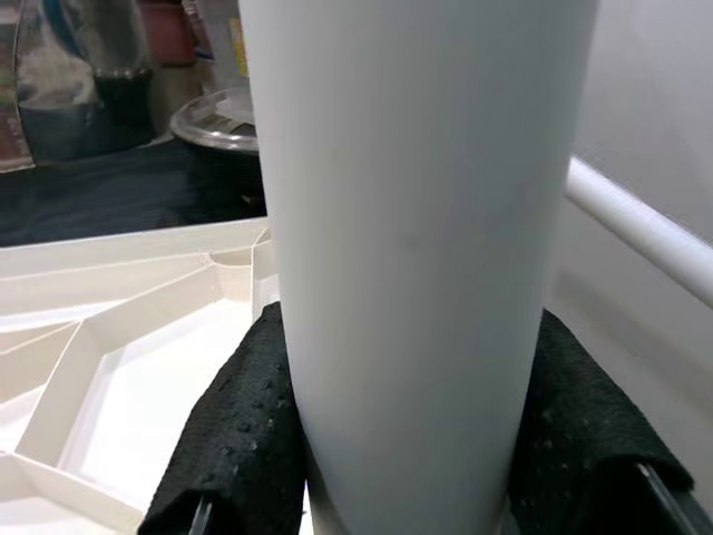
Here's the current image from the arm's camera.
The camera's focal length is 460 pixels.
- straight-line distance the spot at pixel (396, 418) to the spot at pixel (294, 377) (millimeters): 15
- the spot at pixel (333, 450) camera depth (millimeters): 63
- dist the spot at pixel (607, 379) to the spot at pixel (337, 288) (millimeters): 41
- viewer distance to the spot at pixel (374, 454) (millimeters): 60
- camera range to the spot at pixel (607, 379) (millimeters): 64
